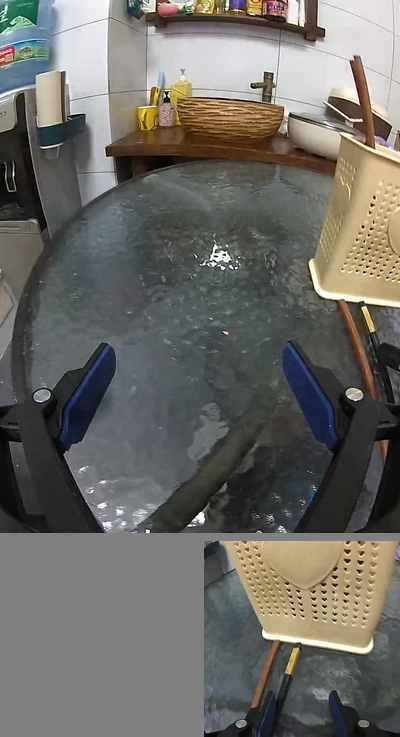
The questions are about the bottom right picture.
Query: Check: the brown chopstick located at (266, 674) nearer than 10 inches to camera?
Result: Yep
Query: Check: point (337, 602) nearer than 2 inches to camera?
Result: Nope
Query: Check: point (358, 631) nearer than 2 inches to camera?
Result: Nope
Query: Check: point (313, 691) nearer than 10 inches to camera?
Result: Yep
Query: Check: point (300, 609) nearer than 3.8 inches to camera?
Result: Nope
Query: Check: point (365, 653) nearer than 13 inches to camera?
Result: Yep
